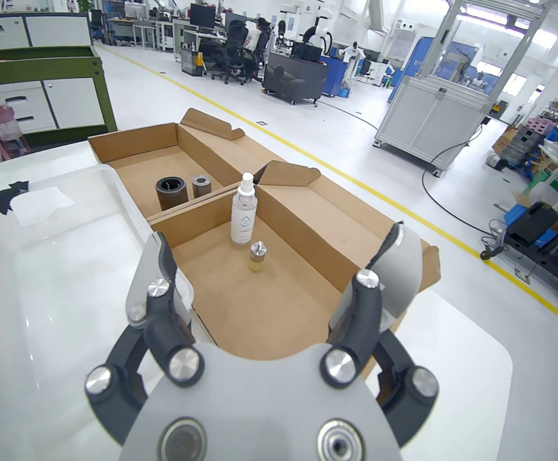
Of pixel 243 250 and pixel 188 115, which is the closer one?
pixel 243 250

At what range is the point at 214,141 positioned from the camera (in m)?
0.576

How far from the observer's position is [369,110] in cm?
450.2

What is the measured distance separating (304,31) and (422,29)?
481.3cm

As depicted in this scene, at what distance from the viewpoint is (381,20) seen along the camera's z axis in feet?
17.787

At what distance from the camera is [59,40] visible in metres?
1.101

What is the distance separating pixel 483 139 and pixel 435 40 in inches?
140.28

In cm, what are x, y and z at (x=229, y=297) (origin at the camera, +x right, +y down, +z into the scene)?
(-6.6, 11.4, 31.7)

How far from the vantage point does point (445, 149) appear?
225.9cm

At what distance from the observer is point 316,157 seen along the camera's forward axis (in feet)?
6.999

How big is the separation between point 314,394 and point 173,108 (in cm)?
298.3

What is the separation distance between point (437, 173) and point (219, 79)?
157.40 inches

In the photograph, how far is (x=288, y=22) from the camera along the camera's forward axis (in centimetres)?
314.0

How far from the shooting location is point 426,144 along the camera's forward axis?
7.857 feet

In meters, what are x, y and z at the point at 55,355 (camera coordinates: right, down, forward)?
(-0.262, 0.162, 0.230)

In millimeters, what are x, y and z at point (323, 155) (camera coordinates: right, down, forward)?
(544, -708, 2200)

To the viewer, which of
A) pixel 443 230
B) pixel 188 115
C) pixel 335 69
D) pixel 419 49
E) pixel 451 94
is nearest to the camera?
pixel 188 115

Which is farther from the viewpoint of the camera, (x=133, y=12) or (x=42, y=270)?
(x=133, y=12)

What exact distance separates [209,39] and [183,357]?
5033 mm

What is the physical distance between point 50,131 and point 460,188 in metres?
3.468

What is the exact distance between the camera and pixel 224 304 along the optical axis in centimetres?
30.8

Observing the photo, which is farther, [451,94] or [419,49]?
[419,49]

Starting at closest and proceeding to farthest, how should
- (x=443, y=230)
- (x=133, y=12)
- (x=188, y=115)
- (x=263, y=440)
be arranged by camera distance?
(x=263, y=440) → (x=188, y=115) → (x=443, y=230) → (x=133, y=12)
